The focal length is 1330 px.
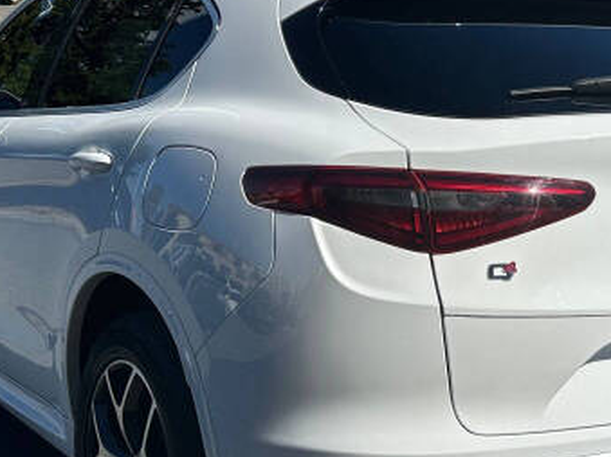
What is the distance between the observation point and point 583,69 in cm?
323

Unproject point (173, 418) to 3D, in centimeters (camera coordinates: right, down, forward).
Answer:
(-31, 45, 317)

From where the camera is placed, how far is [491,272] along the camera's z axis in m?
2.82

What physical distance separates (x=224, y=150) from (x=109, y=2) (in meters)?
1.22

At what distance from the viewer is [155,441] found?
3351 millimetres

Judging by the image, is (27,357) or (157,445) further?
(27,357)

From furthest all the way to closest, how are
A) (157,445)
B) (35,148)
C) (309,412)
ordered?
(35,148), (157,445), (309,412)

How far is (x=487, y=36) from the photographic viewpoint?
324cm

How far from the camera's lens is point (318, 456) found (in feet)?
9.22

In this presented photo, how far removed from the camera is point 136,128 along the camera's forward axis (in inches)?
139

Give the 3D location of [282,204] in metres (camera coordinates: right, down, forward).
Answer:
(-0.05, -0.05, 2.90)

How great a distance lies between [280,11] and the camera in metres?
3.33

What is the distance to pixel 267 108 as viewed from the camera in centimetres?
317

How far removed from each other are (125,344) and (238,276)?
56cm

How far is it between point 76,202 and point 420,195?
1.25m

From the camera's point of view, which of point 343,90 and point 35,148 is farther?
point 35,148

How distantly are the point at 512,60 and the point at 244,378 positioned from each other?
3.29 feet

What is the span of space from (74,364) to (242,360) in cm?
100

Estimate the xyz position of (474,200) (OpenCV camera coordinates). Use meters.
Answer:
(0.36, -0.06, 2.82)

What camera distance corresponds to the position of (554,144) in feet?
9.51

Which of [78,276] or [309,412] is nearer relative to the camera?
[309,412]

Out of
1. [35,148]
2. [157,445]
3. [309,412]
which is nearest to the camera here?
[309,412]

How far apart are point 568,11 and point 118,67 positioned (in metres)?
1.31
